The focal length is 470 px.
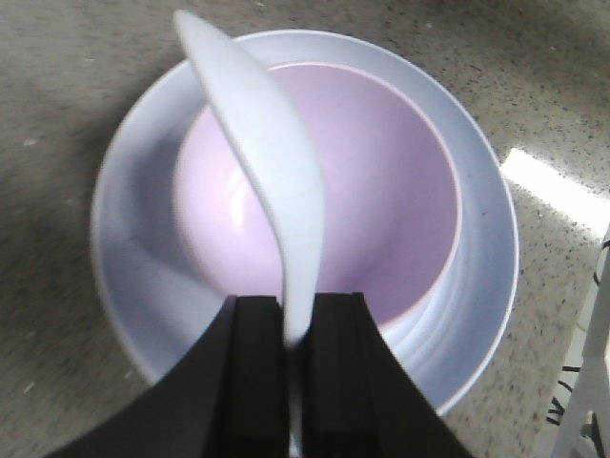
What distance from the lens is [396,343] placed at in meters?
0.252

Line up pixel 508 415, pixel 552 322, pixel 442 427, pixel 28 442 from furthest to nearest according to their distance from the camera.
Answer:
pixel 552 322 → pixel 508 415 → pixel 28 442 → pixel 442 427

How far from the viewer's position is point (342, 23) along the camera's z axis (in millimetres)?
328

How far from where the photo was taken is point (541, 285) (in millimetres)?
292

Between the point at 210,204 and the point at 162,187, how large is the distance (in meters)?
0.039

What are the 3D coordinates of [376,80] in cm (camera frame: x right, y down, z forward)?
(4.1, -6.5, 23.7)

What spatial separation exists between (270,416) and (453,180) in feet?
0.573

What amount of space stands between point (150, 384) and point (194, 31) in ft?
0.608

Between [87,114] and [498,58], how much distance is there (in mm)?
281

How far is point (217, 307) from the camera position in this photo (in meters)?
0.243

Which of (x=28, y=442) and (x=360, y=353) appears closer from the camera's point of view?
(x=360, y=353)

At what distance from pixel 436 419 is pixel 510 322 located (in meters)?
0.236

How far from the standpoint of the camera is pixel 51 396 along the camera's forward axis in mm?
225

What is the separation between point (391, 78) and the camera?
29.0 cm

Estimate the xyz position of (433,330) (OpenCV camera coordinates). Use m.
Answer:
(0.075, 0.065, 0.255)

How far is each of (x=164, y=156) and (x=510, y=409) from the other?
0.237 meters

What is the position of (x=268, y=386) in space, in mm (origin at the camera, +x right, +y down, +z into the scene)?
(-4, 31, 83)

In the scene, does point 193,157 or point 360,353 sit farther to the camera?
point 193,157

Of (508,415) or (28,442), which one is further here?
(508,415)

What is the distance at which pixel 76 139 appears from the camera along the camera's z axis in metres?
0.266

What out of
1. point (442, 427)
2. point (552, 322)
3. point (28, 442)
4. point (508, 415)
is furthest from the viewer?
point (552, 322)

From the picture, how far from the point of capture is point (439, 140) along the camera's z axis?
0.229 metres

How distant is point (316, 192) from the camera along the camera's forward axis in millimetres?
102
